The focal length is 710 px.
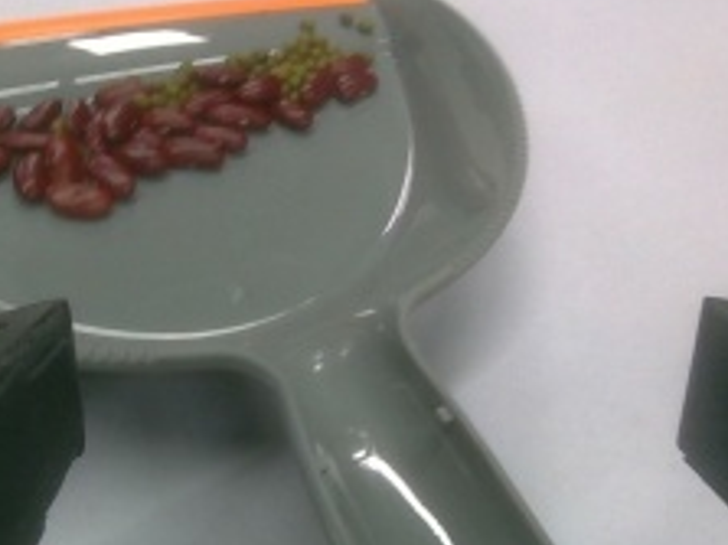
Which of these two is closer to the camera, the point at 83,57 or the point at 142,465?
the point at 142,465

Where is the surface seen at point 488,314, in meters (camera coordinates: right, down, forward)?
(0.030, 0.011, 0.178)

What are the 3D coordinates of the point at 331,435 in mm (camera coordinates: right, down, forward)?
(-6, 30, 128)

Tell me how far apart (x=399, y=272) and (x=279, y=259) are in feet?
0.10

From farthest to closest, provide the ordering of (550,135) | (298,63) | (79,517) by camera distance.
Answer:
(550,135) > (298,63) > (79,517)

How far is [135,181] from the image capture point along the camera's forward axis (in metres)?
0.18

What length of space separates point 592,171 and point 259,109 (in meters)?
0.10

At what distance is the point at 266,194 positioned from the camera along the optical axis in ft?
0.61

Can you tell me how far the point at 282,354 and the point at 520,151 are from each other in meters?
0.09

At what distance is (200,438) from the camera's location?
0.14 m

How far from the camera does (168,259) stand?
6.53 inches

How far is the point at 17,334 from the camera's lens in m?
0.08

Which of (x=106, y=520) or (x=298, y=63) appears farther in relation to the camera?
(x=298, y=63)

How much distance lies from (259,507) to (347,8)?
152 millimetres

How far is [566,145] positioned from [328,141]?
79 mm

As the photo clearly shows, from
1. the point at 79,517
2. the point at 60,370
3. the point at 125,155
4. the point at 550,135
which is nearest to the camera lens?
the point at 60,370

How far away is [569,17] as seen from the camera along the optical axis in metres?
0.28

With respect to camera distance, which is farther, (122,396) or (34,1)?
(34,1)

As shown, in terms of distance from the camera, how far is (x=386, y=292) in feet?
0.54

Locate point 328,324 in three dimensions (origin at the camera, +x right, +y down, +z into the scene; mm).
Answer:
(-8, 11, 155)

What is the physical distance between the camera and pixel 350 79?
0.20 m

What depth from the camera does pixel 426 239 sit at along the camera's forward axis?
18.2 cm

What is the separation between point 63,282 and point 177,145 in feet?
0.16
